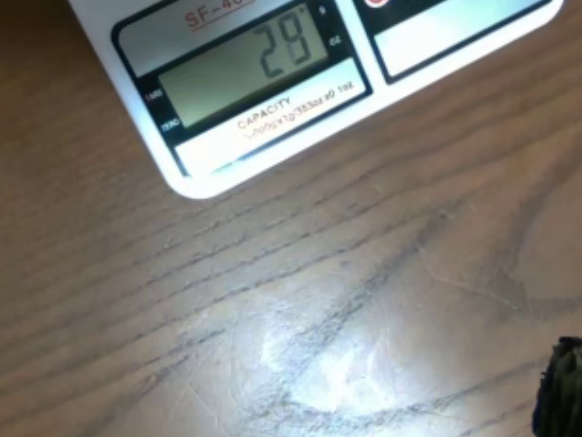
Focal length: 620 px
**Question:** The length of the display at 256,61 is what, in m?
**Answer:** 0.051

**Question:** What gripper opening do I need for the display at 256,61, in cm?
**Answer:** 1.8

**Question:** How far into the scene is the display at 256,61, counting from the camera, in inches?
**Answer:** 7.6

